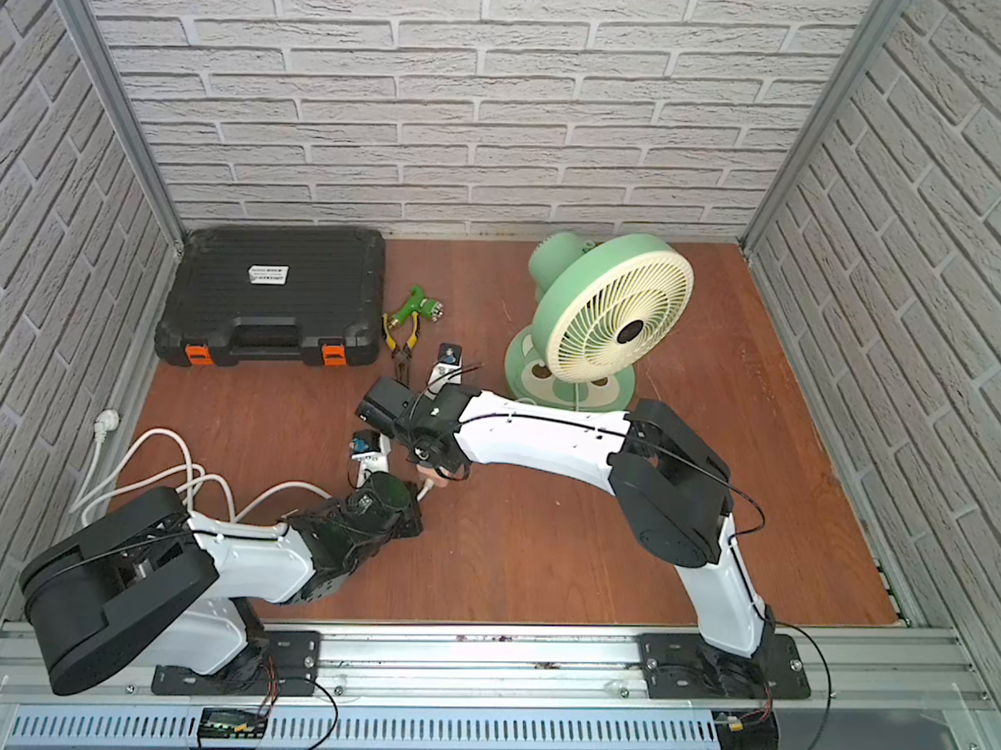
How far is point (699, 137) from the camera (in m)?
1.086
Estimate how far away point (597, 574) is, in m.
0.831
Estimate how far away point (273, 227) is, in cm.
123.7
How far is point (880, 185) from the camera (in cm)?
91.0
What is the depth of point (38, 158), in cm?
83.5
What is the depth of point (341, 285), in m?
1.061
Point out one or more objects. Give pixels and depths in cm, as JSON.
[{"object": "green spray nozzle", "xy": [417, 301], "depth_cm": 109.4}, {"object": "black plastic tool case", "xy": [250, 295], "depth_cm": 105.8}]
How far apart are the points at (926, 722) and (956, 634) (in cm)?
12.5
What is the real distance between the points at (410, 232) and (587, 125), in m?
0.405
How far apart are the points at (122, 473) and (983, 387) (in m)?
1.167
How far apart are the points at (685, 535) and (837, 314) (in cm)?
70.4
